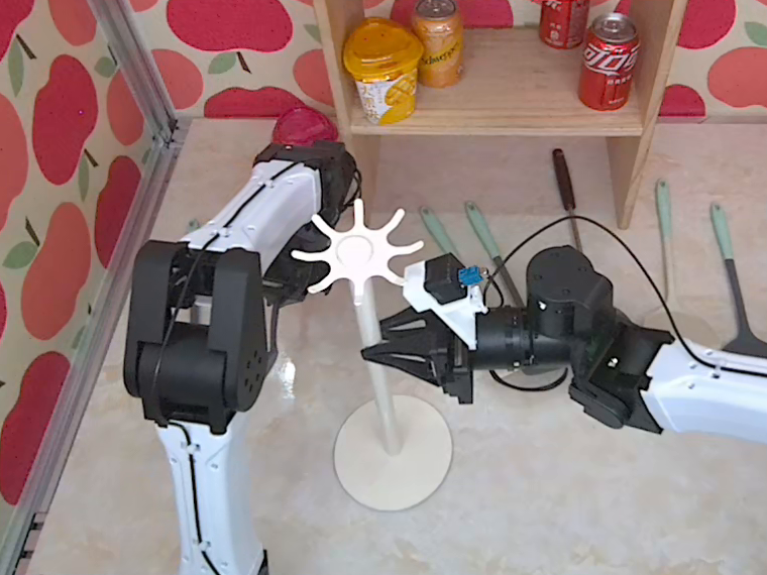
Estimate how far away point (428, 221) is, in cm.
110.3
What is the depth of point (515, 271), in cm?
104.7
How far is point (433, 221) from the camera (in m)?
1.10
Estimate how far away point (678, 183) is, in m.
1.16
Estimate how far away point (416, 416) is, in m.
0.92
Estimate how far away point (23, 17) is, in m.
0.90
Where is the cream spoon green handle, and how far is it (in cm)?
(663, 206), 111.3 cm
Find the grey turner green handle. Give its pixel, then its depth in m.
(745, 343), 0.972 m
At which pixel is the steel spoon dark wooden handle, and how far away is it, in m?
(560, 161), 1.167 m
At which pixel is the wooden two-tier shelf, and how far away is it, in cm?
(513, 83), 98.8 cm
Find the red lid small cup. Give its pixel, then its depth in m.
(297, 127), 1.088 m
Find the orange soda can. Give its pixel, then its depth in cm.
(437, 16), 90.3 cm
